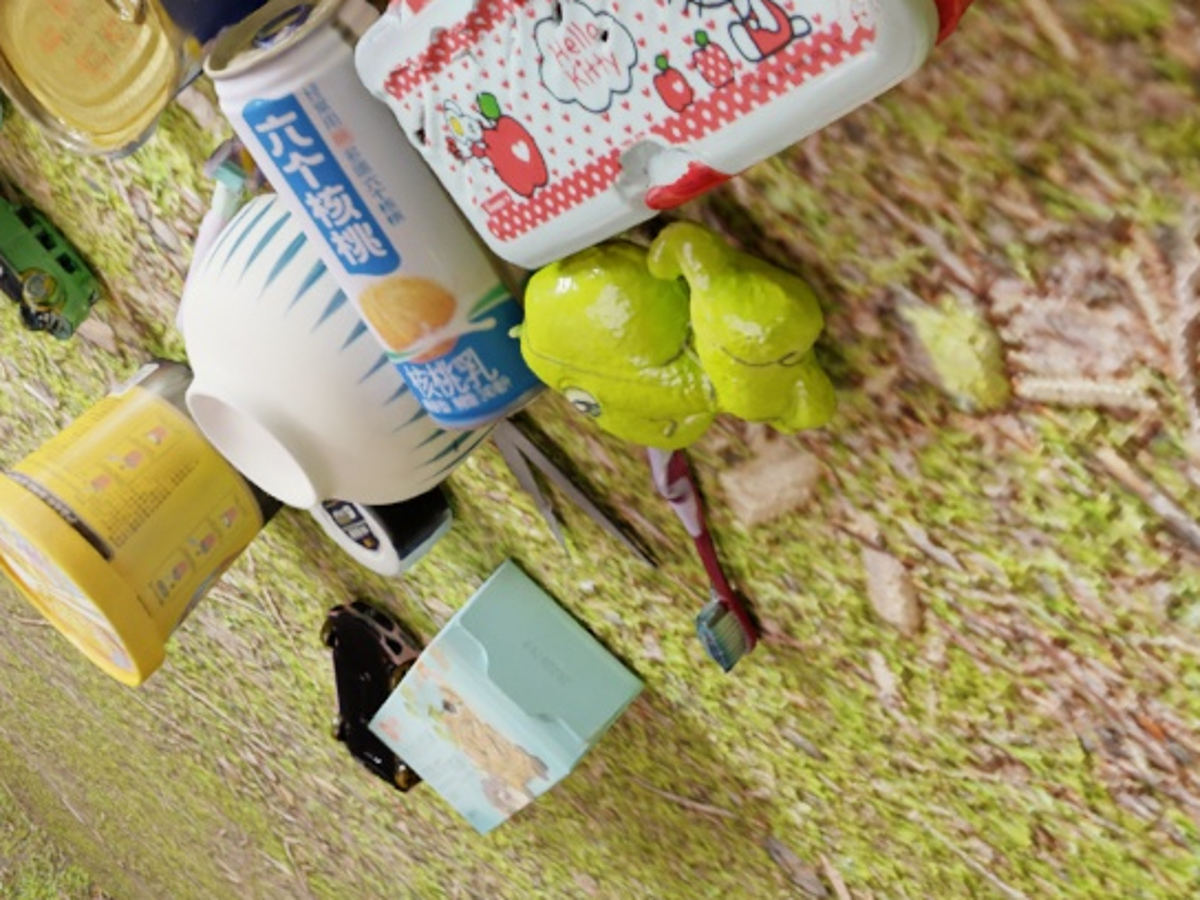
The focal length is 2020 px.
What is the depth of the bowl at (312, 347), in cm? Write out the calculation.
Opposite edges: (198, 247), (418, 496)
Actual size ≈ 11.3 cm
Size in the image = √((418 − 198)² + (496 − 247)²) = 332 px
Distance = focal length × actual size / size in the image = 2020 × 11.3 / 332 = 68.8 cm
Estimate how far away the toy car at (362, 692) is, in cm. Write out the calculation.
Opposite edges: (370, 603), (371, 773)
Actual size ≈ 8.5 cm
Size in the image = √((371 − 370)² + (773 − 603)²) = 170 px
Distance = focal length × actual size / size in the image = 2020 × 8.5 / 170 = 101.0 cm
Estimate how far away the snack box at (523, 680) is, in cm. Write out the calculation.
Opposite edges: (579, 620), (428, 783)
Actual size ≈ 9.5 cm
Size in the image = √((579 − 428)² + (783 − 620)²) = 222 px
Distance = focal length × actual size / size in the image = 2020 × 9.5 / 222 = 86.4 cm
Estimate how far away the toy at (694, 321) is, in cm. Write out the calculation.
Opposite edges: (517, 331), (823, 331)
Actual size ≈ 8.4 cm
Size in the image = 823 − 517 = 306 px
Distance = focal length × actual size / size in the image = 2020 × 8.4 / 306 = 55.5 cm
